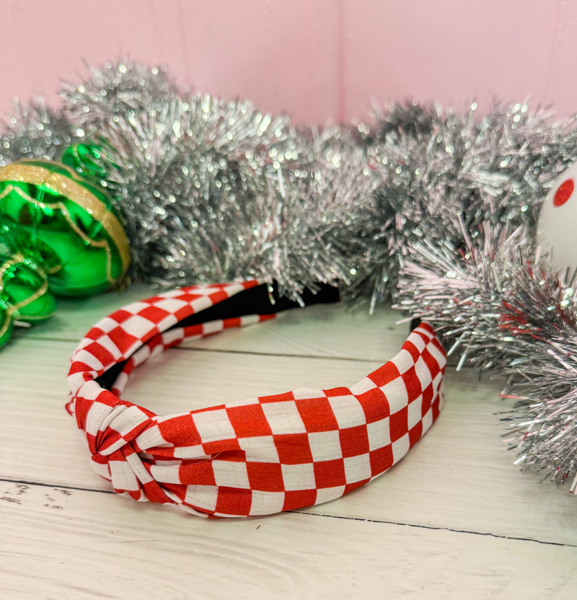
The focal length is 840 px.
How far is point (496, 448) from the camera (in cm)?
36.6
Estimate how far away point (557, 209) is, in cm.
37.2
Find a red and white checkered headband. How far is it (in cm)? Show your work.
Position in the image: (249, 428)
Opposite edges: (70, 399), (428, 428)
Size in the image = √((428 - 70)² + (428 - 399)²) = 359 px
Actual size ≈ 14.5 cm
Depth = focal length × actual size / size in the image = 840 × 14.5 / 359 = 33.9 cm
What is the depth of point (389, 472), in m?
0.358
